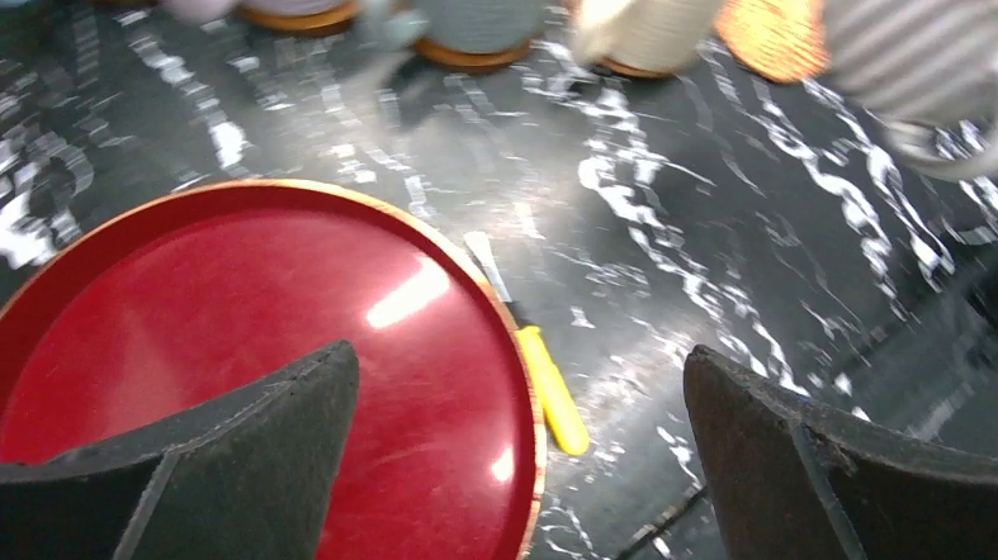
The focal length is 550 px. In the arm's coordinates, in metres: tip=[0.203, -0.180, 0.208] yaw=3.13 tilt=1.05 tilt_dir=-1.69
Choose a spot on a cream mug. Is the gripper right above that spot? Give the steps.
Cream mug: at (643, 15)
Where the gripper would land: (467, 366)
Error right in the picture ~ 0.097 m
Error up in the picture ~ 0.207 m
Picture right, in the arm's axes = (cos(yaw), sin(yaw)) = (cos(3.13), sin(3.13)) = (-1.000, 0.012)
Picture up, in the arm's axes = (-sin(yaw), cos(yaw)) = (-0.012, -1.000)
Move = error right * picture right + error up * picture up = 0.097 * (-1.000, 0.012) + 0.207 * (-0.012, -1.000) = (-0.099, -0.206) m
Goal = tip + move = (0.203, -0.180) + (-0.099, -0.206) = (0.104, -0.386) m
Distance to move = sqrt((-0.099)**2 + (-0.206)**2) = 0.229 m
Lined up (within 0.02 m)? 0.229 >= 0.02, so no
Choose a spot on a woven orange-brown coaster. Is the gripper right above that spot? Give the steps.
Woven orange-brown coaster: at (767, 24)
Where the gripper would land: (467, 366)
Error right in the picture ~ 0.216 m
Error up in the picture ~ 0.252 m
Picture right, in the arm's axes = (cos(yaw), sin(yaw)) = (cos(3.13), sin(3.13)) = (-1.000, 0.012)
Picture up, in the arm's axes = (-sin(yaw), cos(yaw)) = (-0.012, -1.000)
Move = error right * picture right + error up * picture up = 0.216 * (-1.000, 0.012) + 0.252 * (-0.012, -1.000) = (-0.219, -0.249) m
Goal = tip + move = (0.203, -0.180) + (-0.219, -0.249) = (-0.016, -0.429) m
Distance to move = sqrt((-0.219)**2 + (-0.249)**2) = 0.332 m
Lined up (within 0.02 m)? 0.332 >= 0.02, so no
